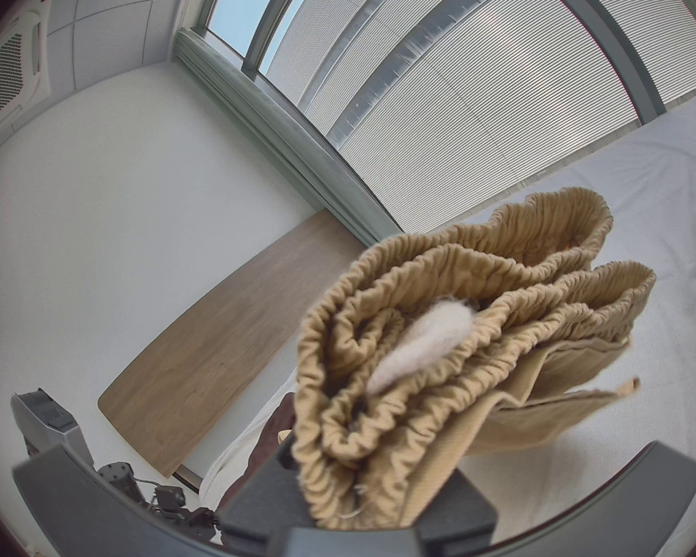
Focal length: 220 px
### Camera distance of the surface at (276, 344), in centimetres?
Roughly 89.7 centimetres from the viewpoint.

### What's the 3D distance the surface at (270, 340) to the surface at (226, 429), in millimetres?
About 413 millimetres, straight-line.

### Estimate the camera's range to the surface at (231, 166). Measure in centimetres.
110.2 centimetres, roughly.

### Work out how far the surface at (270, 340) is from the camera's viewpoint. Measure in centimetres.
Somewhere near 89.0 centimetres.

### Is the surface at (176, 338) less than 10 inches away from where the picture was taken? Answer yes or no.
no

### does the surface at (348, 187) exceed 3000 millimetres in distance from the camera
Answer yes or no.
no

